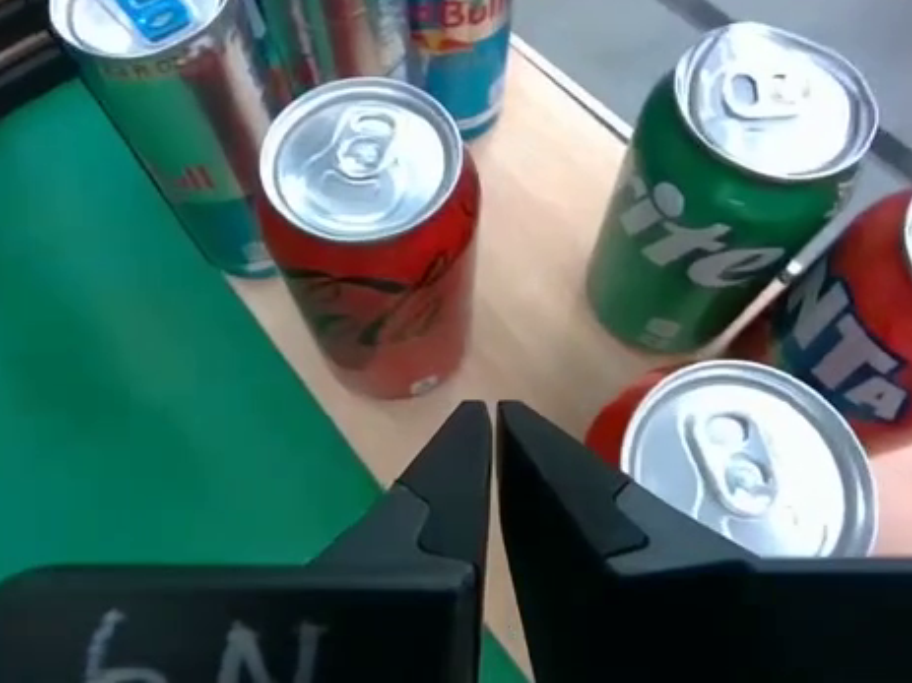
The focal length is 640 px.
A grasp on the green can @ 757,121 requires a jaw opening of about 5.9 cm.
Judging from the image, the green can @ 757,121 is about 12.5 cm long.
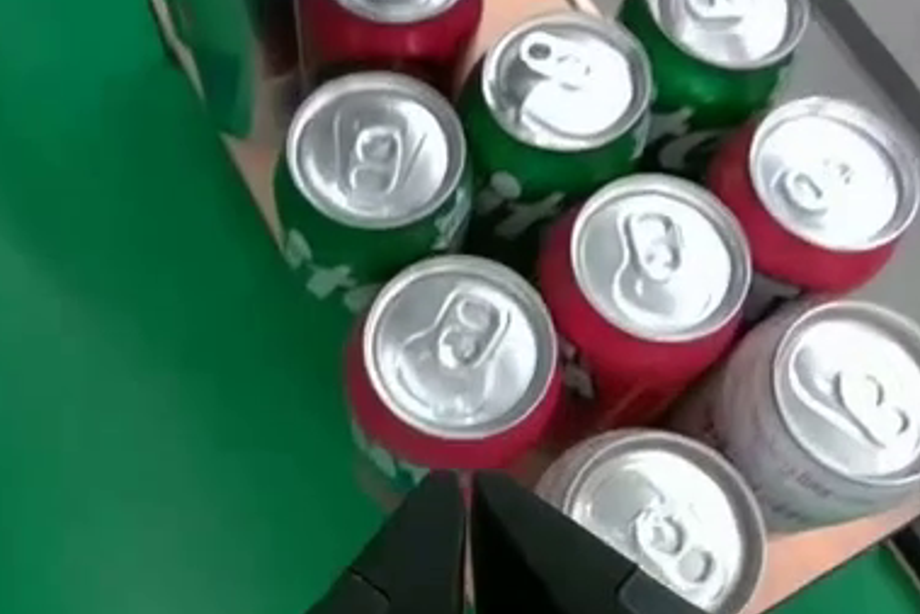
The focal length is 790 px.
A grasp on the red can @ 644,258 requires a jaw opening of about 5.6 cm.
